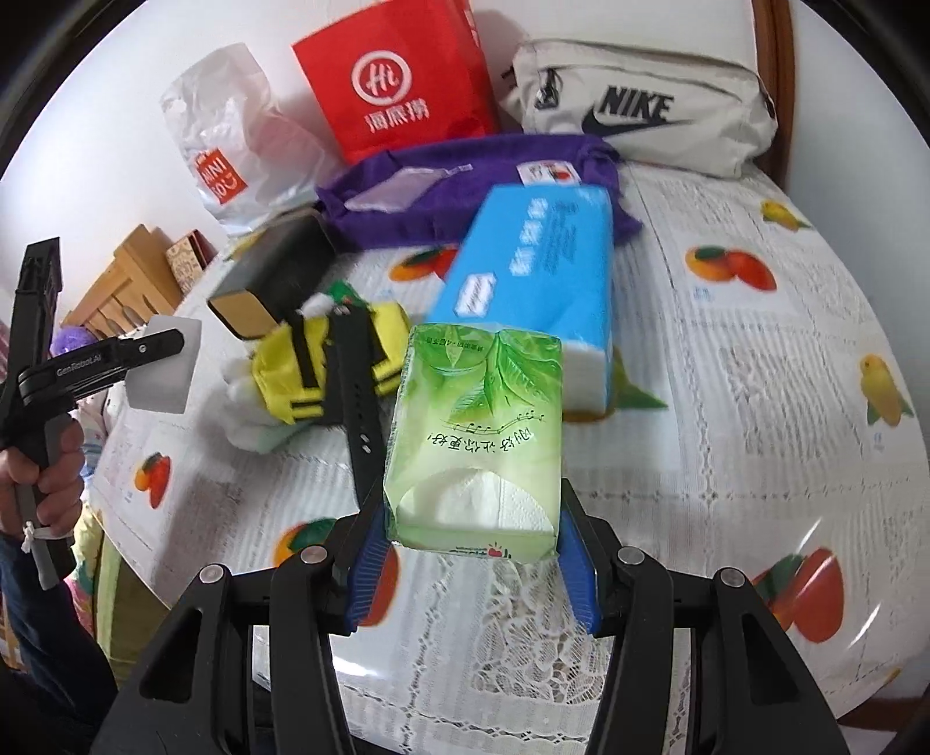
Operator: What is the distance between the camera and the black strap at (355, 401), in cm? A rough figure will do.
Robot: 20
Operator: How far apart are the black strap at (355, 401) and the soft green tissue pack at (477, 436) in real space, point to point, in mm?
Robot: 111
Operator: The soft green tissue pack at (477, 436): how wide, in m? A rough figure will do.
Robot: 0.05
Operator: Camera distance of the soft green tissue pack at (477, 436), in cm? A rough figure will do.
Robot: 11
